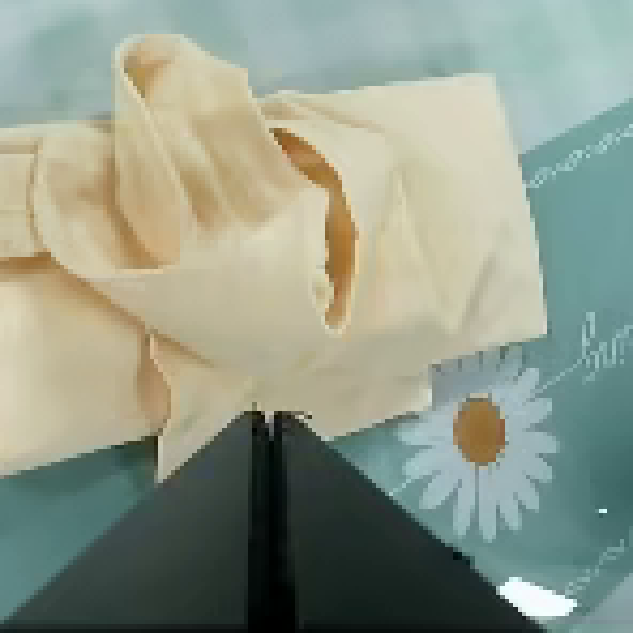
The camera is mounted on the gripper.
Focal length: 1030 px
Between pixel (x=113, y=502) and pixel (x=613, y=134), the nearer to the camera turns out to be pixel (x=113, y=502).
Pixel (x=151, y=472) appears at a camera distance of 47.6 centimetres.
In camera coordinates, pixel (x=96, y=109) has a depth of 48.5 centimetres.
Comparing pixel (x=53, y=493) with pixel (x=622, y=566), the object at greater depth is pixel (x=622, y=566).
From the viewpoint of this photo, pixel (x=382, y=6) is 58.9 centimetres away.
